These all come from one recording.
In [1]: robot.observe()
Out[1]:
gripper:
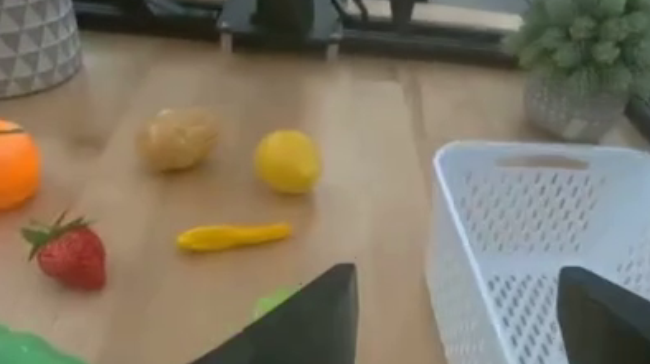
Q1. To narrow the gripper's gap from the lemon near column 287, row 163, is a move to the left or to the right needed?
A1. left

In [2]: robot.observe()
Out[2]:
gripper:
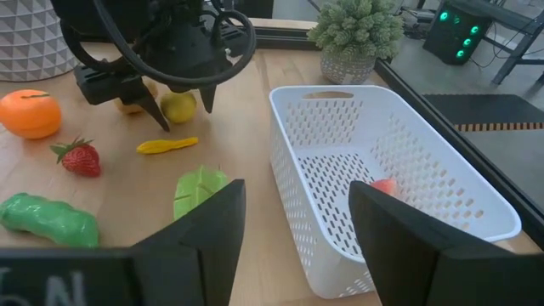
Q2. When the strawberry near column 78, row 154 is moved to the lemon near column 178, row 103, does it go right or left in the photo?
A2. right

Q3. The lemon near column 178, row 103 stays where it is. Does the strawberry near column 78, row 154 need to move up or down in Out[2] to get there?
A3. up

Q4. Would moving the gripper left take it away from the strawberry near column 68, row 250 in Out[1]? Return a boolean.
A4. false

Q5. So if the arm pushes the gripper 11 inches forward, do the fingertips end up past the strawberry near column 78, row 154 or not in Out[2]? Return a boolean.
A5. true

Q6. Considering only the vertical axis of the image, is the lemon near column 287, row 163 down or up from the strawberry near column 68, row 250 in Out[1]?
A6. up

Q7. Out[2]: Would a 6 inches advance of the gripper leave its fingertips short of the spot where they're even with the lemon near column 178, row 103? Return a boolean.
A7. true

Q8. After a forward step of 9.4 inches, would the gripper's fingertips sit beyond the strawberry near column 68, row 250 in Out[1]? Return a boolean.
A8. true

